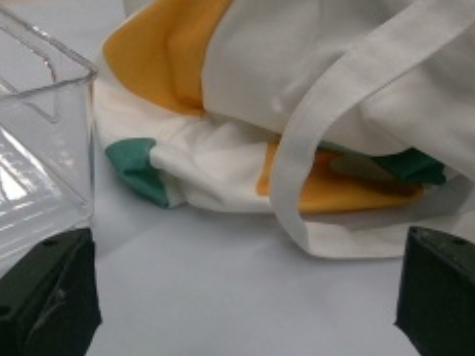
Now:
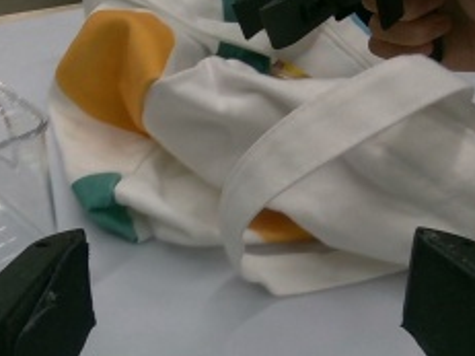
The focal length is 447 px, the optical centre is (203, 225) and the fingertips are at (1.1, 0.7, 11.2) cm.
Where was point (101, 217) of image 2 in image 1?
[134, 180]
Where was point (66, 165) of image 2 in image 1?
[100, 132]
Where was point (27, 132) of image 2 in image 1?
[74, 80]
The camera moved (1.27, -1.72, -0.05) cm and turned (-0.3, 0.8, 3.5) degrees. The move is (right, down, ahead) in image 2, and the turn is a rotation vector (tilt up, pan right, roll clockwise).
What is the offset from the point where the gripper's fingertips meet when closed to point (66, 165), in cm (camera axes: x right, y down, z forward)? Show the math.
In image 1: (100, 132)
Lens distortion: small
With the camera's turn undone = (100, 132) rotated by (0.3, -0.8, -3.5) degrees = (88, 136)
Parallax in y = 136 - 165 = -29 px
Pixels from centre = 136 - 225 = -89 px
Depth = (focal length * move down - pixels from centre * move ahead) / parallax = (447 * (-1.72) - (-89) * (-0.05)) / (-29) = (-768.84 - 4.45) / (-29) = -773.29 / (-29) = 26.7 cm
Right of the camera = (x - centre x) * depth / focal length = (66 - 203) * 26.7 / 447 = -8.2 cm
Down from the camera = (y - centre y) * depth / focal length = (165 - 225) * 26.7 / 447 = -3.6 cm
Offset = (right, down, depth) - fingertips = (-8.2, -3.6, 26.7) - (1.1, 0.7, 11.2) = (-9.3, -4.3, 15.5) cm
Between the fingers? no
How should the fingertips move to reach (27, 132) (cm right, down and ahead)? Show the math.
In image 1: (74, 80)
Lens distortion: small
With the camera's turn undone = (74, 80) rotated by (0.3, -0.8, -3.5) degrees = (58, 85)
Parallax in y = 85 - 132 = -47 px
Pixels from centre = 85 - 225 = -140 px
Depth = (focal length * move down - pixels from centre * move ahead) / parallax = (447 * (-1.72) - (-140) * (-0.05)) / (-47) = (-768.84 - 7) / (-47) = -775.84 / (-47) = 16.5 cm
Right of the camera = (x - centre x) * depth / focal length = (27 - 203) * 16.5 / 447 = -6.5 cm
Down from the camera = (y - centre y) * depth / focal length = (132 - 225) * 16.5 / 447 = -3.4 cm
Offset = (right, down, depth) - fingertips = (-6.5, -3.4, 16.5) - (1.1, 0.7, 11.2) = (-7.6, -4.1, 5.3) cm
Between the fingers? no
